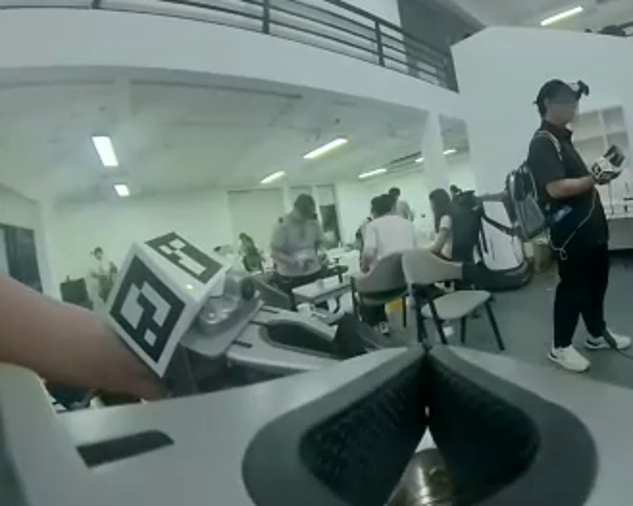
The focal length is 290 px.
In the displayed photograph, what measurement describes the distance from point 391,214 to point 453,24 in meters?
5.208

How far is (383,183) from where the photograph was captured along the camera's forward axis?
20.686 feet

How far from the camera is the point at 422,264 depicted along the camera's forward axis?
2.052 m

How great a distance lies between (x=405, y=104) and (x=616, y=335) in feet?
11.132

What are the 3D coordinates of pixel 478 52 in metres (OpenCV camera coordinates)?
(2.234, -3.015, 3.216)

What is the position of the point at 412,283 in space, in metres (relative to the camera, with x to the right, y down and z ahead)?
(0.654, 0.230, 1.976)

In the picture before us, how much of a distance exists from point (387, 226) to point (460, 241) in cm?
78.0

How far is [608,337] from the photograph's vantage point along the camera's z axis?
49.92 inches

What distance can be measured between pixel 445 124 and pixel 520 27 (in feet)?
6.228

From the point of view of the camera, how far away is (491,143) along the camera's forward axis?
3.417 metres

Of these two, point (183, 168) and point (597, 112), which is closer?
point (597, 112)

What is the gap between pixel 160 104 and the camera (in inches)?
120.35

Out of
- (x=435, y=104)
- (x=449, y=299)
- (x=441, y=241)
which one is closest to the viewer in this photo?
(x=449, y=299)

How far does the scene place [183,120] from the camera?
3.508 m

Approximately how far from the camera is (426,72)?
366.9 cm

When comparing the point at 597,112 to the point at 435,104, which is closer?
the point at 597,112

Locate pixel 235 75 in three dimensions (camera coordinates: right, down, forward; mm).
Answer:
(-832, -1547, 2468)

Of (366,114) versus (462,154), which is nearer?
(366,114)

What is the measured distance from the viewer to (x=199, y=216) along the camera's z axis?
6.372 meters

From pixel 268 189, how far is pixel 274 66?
4.225 metres

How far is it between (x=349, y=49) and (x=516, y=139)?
2596mm

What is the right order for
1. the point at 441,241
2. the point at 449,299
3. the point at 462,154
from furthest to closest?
1. the point at 462,154
2. the point at 441,241
3. the point at 449,299

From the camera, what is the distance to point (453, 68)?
149.45 inches
